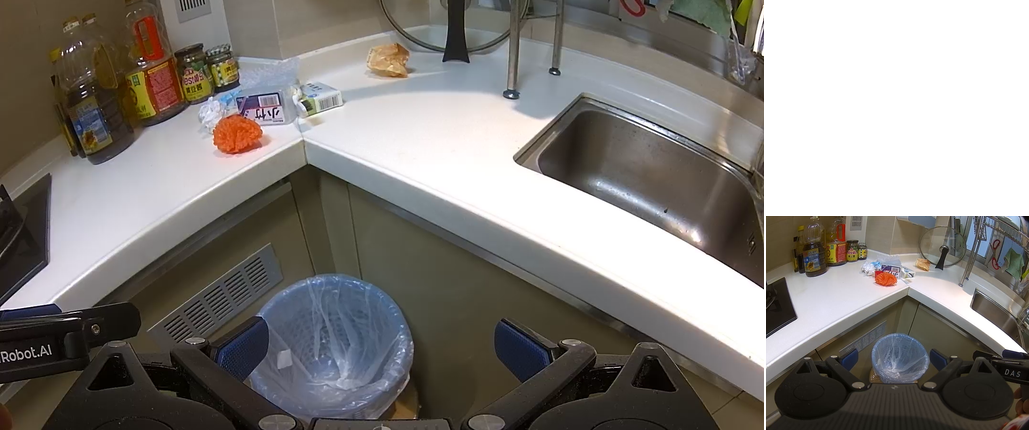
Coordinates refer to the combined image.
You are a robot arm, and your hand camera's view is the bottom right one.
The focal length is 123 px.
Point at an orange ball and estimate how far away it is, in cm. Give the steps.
Pixel: (885, 278)
Edges: (875, 281), (895, 276)
Apparent size = sqrt((895 - 875)**2 + (281 - 276)**2) = 21 px
Real size ~ 7.4 cm
Distance = focal length * real size / apparent size = 123 * 7.4 / 21 = 43.3 cm
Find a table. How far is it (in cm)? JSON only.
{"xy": [840, 298], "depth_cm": 33.9}
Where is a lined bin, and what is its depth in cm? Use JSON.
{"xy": [900, 356], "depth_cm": 64.8}
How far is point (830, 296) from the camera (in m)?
0.341
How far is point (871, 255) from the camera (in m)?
0.652
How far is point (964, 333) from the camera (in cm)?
39.4
